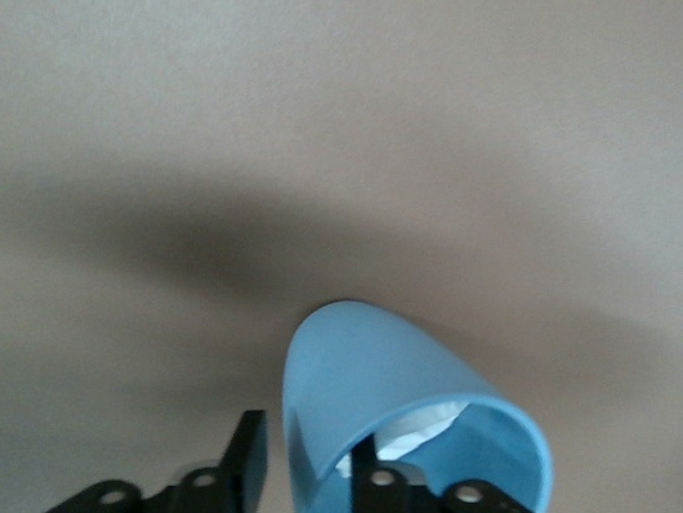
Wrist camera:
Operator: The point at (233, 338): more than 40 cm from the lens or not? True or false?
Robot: false
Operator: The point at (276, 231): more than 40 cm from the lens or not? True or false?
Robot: false
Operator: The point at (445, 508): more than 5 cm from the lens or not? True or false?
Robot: true
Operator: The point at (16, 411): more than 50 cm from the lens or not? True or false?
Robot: false
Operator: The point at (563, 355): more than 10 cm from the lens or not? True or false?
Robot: true
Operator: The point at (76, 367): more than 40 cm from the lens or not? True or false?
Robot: false
